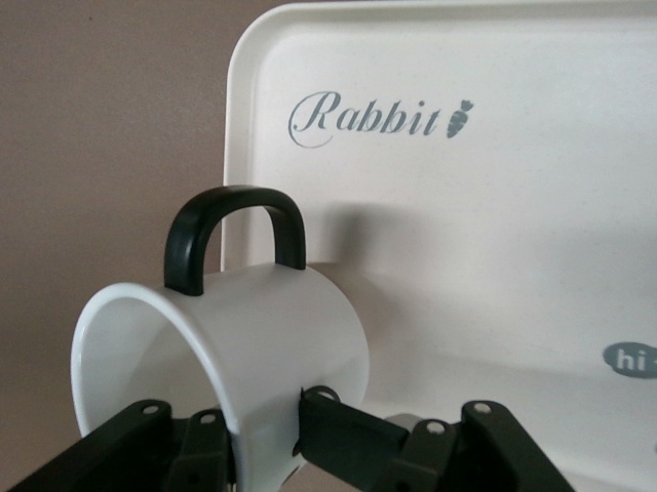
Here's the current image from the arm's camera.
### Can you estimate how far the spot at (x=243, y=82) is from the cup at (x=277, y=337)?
Approx. 13.8 cm.

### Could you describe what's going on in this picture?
A white mug with a black handle is tipped on its side between the black jaws of a gripper. Behind it is a white tray-like object with grey lettering and a small carrot picture, set against a plain brown surface.

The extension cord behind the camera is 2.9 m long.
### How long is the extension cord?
The extension cord is 2.9 m long.

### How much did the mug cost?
The photo can't tell me that.

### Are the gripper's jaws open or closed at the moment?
The jaws are open, with a gap between them.

